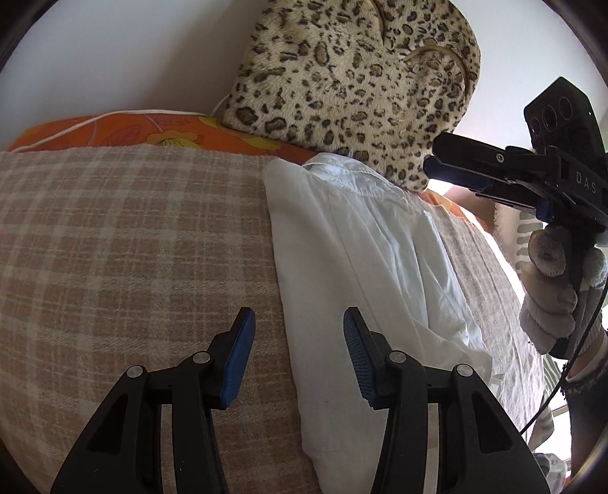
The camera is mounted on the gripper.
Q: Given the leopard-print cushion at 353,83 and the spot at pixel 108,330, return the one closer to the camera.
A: the spot at pixel 108,330
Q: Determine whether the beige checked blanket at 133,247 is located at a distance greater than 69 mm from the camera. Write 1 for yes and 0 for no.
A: 1
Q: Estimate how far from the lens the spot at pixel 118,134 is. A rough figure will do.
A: 184 mm
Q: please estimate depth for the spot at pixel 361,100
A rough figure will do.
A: 277 mm
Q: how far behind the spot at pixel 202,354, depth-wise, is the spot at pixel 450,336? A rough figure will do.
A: 115 mm
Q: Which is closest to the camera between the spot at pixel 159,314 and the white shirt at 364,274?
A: the spot at pixel 159,314
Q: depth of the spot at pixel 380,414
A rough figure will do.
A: 117 mm
